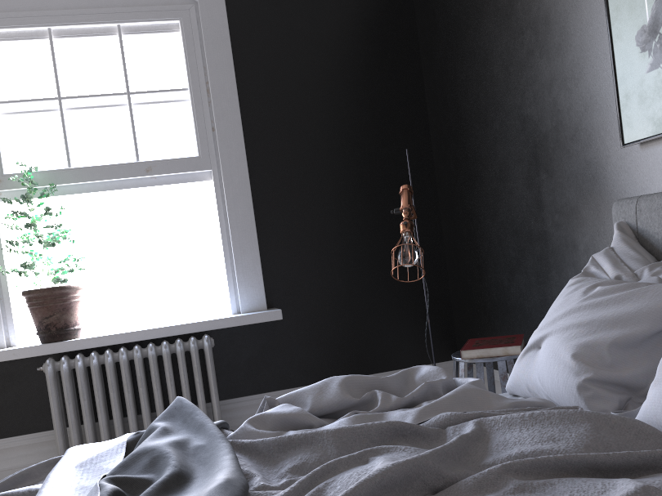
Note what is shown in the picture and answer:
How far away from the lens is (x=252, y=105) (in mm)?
5130

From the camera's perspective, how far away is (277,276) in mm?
5115

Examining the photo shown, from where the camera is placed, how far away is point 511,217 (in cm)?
431

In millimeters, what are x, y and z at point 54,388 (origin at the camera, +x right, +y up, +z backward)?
(-1681, -856, -4415)

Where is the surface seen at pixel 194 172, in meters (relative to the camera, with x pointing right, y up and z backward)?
(-0.92, 0.51, -4.97)

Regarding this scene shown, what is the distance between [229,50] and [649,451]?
4103mm

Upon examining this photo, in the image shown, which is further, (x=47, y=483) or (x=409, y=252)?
(x=409, y=252)

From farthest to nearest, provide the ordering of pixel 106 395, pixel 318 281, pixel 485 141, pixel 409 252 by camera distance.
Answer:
pixel 318 281 → pixel 106 395 → pixel 485 141 → pixel 409 252

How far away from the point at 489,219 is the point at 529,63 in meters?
1.06

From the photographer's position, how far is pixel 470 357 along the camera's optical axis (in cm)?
327

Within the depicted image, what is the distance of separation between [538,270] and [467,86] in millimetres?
1356

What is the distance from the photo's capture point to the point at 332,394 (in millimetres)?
2337

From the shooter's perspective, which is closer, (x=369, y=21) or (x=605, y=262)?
(x=605, y=262)

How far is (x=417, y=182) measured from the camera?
17.6 ft

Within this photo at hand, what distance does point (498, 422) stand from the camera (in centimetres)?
187

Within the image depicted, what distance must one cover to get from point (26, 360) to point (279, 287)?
67.9 inches

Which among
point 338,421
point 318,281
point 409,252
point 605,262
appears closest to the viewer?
point 338,421

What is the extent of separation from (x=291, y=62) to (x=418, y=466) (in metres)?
4.05

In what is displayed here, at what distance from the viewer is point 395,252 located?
209 inches

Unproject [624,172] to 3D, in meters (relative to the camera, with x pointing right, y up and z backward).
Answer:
(1.30, 0.34, -3.20)

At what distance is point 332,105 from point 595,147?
7.52 feet

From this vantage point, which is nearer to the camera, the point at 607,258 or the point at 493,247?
the point at 607,258

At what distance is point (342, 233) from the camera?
5.23 meters
